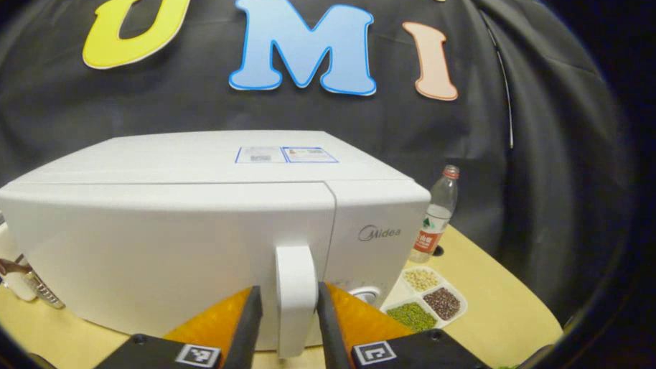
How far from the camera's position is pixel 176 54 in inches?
13.46

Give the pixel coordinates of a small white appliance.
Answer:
[8,258]

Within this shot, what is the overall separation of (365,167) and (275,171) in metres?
0.076

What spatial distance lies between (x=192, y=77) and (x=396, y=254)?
50.8cm

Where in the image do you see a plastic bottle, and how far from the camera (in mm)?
(435, 219), 411 mm

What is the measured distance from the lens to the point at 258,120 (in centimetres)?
46.7

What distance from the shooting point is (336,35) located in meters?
0.467

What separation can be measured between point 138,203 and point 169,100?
0.413m

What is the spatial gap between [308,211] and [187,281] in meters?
0.102

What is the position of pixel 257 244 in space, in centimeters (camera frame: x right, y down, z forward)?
(-4.0, 4.0, 12.5)

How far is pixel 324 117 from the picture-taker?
520 mm

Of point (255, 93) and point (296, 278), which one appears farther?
point (255, 93)

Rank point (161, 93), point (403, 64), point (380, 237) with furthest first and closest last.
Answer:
point (403, 64) → point (161, 93) → point (380, 237)

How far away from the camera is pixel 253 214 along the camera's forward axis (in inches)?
4.59

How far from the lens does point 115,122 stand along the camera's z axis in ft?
1.039

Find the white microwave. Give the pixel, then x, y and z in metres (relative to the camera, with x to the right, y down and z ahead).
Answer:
[169, 237], at (-0.090, 0.036, 0.106)

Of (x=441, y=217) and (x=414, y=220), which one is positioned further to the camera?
(x=441, y=217)

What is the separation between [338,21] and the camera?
1.489 feet

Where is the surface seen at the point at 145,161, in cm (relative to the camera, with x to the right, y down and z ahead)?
(-15.1, -2.2, 14.7)

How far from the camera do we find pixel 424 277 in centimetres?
40.1
